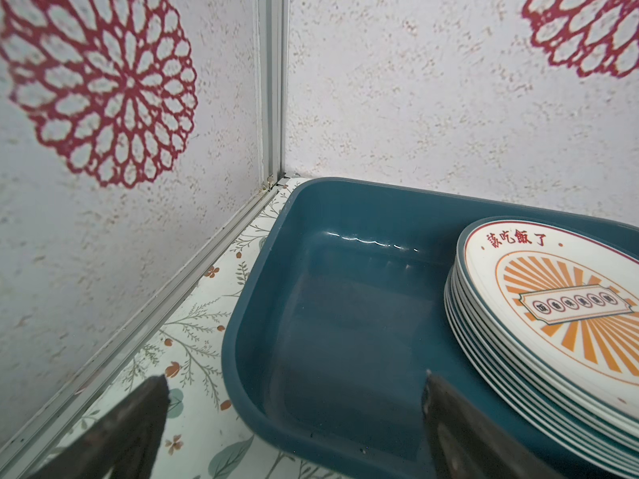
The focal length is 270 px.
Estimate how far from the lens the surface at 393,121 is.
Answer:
16.2 inches
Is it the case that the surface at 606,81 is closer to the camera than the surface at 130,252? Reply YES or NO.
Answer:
NO
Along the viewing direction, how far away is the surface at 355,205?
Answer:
12.2 inches
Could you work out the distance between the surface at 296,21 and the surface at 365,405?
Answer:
17.5 inches
